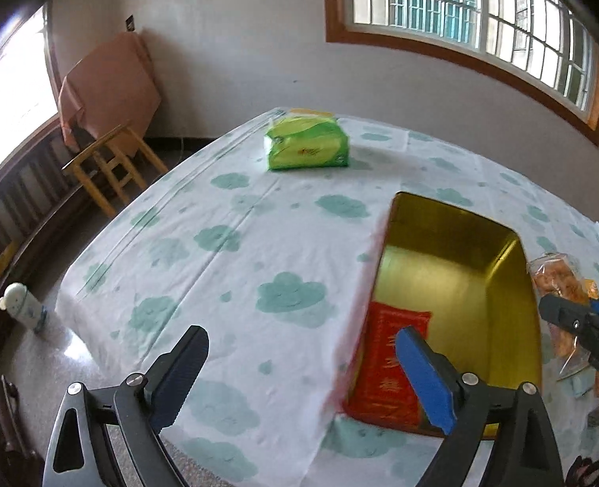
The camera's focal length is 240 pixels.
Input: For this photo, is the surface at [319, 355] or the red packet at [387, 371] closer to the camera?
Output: The red packet at [387, 371] is nearer.
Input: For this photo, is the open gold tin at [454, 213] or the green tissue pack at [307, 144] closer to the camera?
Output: The open gold tin is nearer.
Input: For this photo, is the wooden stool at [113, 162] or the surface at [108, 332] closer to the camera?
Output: The surface at [108, 332] is nearer.
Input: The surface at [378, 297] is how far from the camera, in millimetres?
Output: Somewhere near 225 millimetres.
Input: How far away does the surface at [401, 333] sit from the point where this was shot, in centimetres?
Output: About 10.2 centimetres from the camera.
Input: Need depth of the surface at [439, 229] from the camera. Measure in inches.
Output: It's roughly 10.7 inches from the lens.
